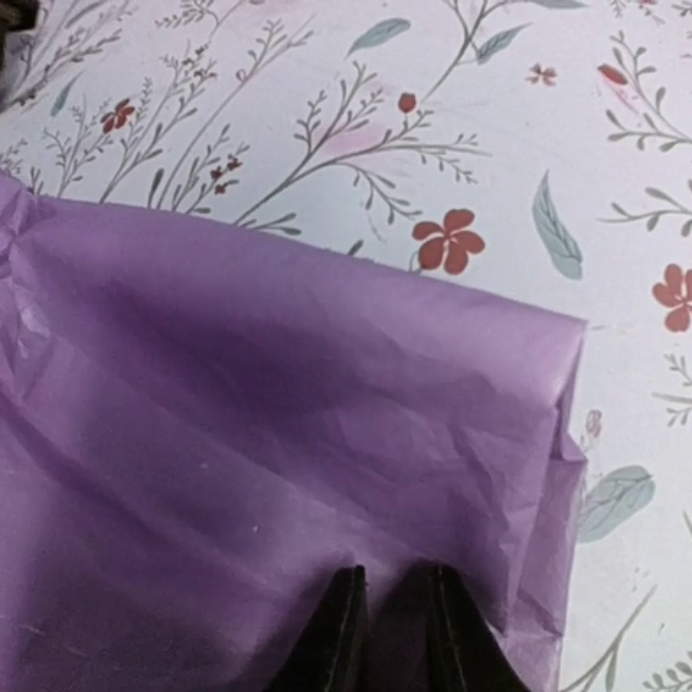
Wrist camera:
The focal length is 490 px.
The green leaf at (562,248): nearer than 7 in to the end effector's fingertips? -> yes
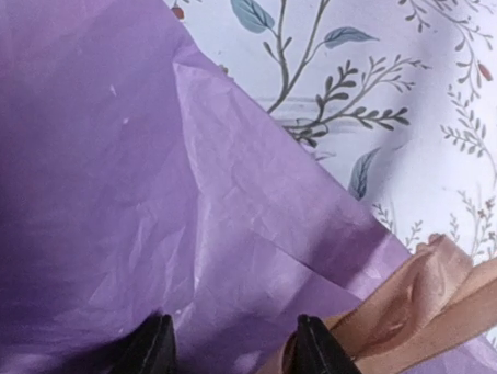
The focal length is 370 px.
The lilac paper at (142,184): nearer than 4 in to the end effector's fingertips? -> yes
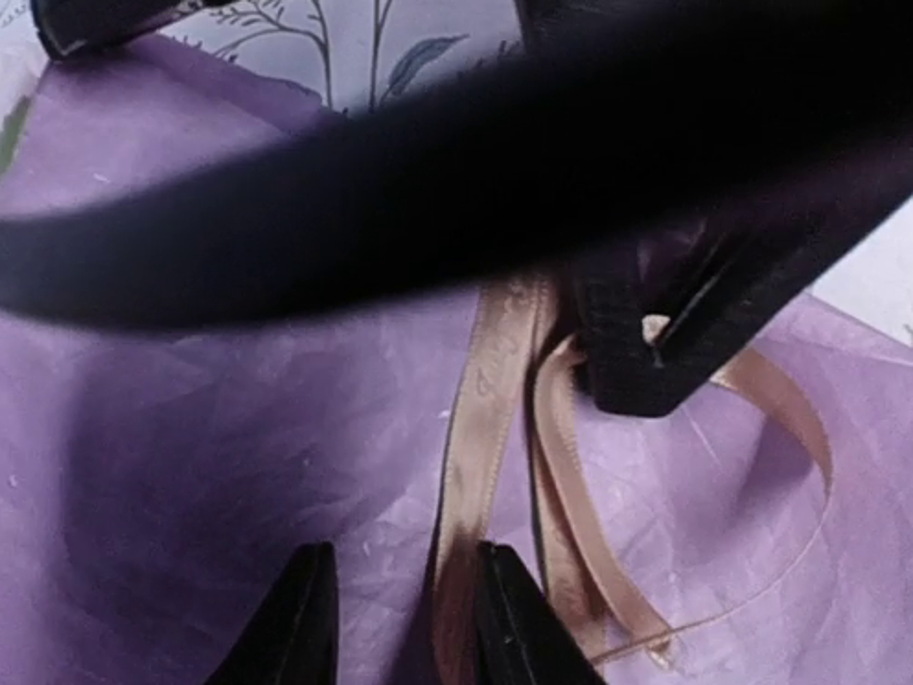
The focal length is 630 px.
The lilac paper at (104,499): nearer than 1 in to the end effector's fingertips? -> no
